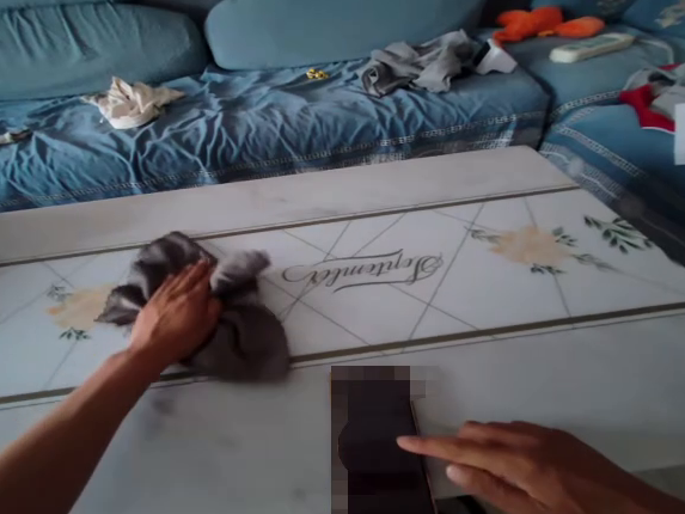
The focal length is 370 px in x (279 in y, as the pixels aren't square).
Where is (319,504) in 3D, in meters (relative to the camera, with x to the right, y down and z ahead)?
(-0.023, 0.286, 0.326)

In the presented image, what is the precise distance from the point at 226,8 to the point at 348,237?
3.812 feet

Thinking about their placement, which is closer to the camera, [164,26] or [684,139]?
[684,139]

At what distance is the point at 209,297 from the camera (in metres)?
0.443

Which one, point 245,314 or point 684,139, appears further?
point 684,139

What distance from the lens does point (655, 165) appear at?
32.85 inches

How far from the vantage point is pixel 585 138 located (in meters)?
0.970

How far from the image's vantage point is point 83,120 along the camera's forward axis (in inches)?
39.12

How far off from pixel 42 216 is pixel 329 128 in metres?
0.669

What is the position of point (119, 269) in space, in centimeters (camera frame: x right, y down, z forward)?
(-32.8, 2.4, 51.0)

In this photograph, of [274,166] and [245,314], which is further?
[274,166]

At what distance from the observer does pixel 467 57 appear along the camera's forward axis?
1.116m

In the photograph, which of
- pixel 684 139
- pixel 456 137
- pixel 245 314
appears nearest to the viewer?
pixel 245 314

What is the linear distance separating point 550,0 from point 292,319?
159.3 centimetres

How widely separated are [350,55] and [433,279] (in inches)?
45.07

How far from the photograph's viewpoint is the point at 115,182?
2.931 ft

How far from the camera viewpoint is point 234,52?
45.91 inches

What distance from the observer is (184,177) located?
0.924 meters

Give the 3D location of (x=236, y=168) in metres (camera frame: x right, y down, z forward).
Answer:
(-0.277, -0.299, 0.928)

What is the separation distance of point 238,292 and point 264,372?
0.434 feet

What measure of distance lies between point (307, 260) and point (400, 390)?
24.5 cm

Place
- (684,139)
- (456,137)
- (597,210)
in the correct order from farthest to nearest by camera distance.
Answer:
1. (456,137)
2. (684,139)
3. (597,210)

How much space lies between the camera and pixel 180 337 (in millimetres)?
387
